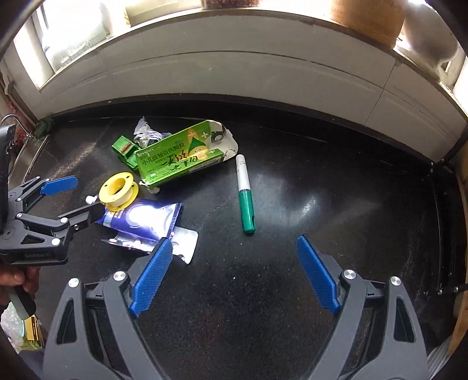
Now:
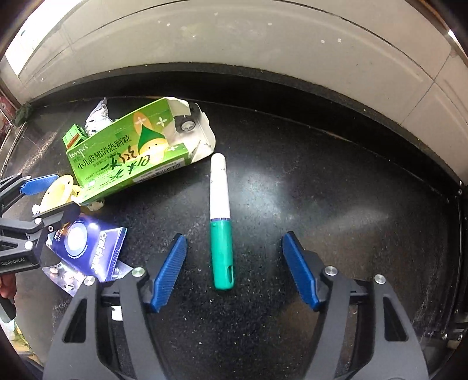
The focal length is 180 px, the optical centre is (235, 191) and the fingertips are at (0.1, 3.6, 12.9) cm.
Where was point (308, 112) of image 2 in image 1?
[295, 126]
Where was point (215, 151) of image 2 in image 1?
[238, 153]
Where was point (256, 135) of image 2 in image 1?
[262, 143]
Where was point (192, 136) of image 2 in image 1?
[221, 145]
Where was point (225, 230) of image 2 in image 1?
[248, 195]
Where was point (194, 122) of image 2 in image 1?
[223, 135]
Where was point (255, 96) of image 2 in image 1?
[259, 117]
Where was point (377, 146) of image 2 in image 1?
[348, 143]
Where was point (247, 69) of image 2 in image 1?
[251, 99]
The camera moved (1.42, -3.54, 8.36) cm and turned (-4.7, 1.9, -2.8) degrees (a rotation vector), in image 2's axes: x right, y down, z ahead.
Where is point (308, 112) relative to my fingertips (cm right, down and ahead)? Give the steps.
In image 1: (295, 126)
Lens distortion: too large to triangulate
Depth ≈ 15.0 cm
Right of the camera ≈ 6.9 cm
Down from the camera ≈ -7.5 cm
From the fingertips = (right, down, depth) - fingertips = (6.9, -7.5, 15.0) - (0.1, 3.6, 12.9) = (6.8, -11.1, 2.1) cm
If I closed now, would that point be between the fingertips? no
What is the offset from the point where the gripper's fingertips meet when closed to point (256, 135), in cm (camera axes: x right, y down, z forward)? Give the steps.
In image 1: (262, 143)
Lens distortion: small
Without the rotation = (262, 143) rotated by (4.7, -1.9, 2.8) degrees = (259, 128)
Disparity in y = 128 - 135 = -7 px, too small to triangulate
Depth ≈ 15.8 cm
Right of the camera ≈ 1.9 cm
Down from the camera ≈ -5.1 cm
From the fingertips = (right, down, depth) - fingertips = (1.9, -5.1, 15.8) - (0.1, 3.6, 12.9) = (1.8, -8.7, 2.9) cm
If I closed now, would that point be between the fingertips? no
